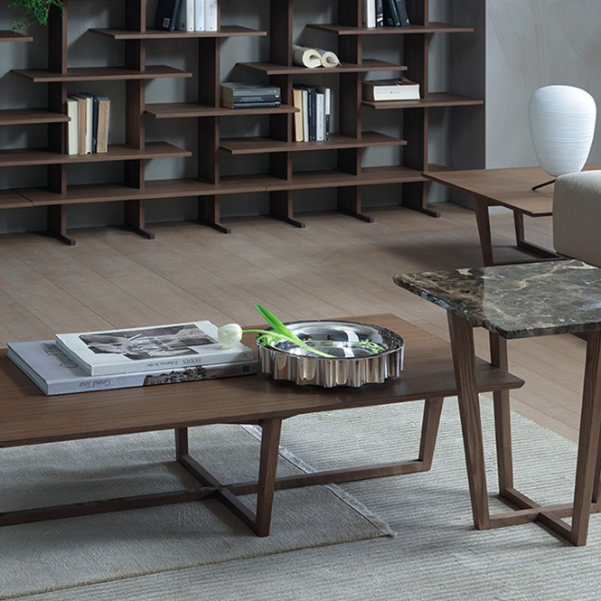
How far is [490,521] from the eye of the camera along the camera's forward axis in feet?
14.5

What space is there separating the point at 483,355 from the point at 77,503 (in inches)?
87.3

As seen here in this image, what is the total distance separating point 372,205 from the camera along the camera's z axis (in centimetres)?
1053

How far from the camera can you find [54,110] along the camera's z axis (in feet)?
30.0

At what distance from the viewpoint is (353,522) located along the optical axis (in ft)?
14.6

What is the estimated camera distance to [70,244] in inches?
359

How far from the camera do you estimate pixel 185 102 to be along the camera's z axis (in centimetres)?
976

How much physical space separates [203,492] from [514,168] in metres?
4.71

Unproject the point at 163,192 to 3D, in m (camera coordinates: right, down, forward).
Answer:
(-0.60, -0.47, 9.31)

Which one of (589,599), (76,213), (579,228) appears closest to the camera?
(589,599)

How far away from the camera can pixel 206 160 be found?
971 centimetres

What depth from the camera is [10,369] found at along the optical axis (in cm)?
448

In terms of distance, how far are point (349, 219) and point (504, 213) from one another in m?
0.79

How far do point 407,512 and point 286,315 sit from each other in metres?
2.75

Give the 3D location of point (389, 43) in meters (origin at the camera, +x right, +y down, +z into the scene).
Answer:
(0.44, -1.26, 10.41)

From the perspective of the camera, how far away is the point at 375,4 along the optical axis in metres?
9.89

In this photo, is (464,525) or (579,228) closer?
(464,525)

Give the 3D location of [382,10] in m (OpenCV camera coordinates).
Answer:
(0.39, -1.36, 9.94)

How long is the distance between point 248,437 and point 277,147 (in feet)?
14.3

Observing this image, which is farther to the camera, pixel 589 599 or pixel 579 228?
pixel 579 228

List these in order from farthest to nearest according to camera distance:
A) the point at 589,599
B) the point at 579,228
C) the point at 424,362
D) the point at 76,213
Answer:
the point at 76,213, the point at 579,228, the point at 424,362, the point at 589,599

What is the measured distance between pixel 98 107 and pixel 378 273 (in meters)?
1.61

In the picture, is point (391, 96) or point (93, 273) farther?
point (391, 96)
